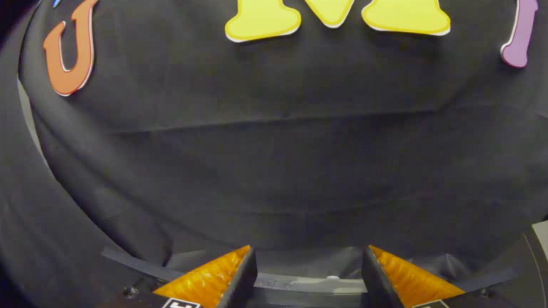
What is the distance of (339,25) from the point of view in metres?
0.281

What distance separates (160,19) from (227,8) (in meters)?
0.133

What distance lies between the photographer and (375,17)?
25.6 cm

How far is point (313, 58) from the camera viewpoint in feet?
1.060

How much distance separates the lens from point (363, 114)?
1.228 feet

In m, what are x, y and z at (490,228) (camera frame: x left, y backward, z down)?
(-0.749, -0.487, 0.303)

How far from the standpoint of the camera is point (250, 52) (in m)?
0.328

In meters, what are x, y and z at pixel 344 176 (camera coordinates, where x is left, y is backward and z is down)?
(-0.150, -0.471, 0.055)

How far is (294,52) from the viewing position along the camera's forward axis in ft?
1.052

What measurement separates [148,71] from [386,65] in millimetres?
424

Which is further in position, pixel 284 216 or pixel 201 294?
pixel 284 216

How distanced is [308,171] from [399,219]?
0.334 m

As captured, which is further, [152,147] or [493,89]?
[152,147]

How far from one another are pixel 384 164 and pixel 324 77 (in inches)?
9.60

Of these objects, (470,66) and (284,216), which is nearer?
(470,66)

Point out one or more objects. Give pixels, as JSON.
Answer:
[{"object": "small washing machine", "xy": [308, 302]}]

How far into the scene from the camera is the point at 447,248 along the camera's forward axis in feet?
2.042

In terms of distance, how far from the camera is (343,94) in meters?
0.355
